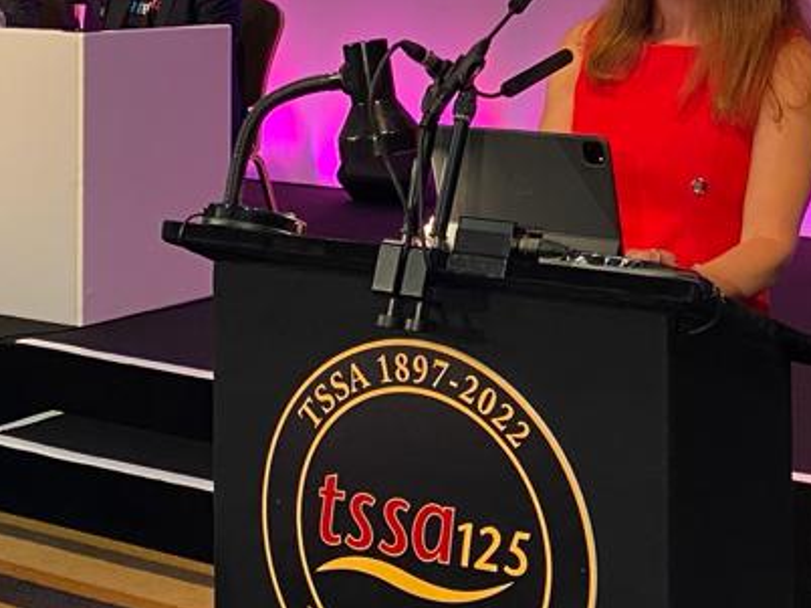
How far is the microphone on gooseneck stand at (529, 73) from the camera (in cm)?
188.6
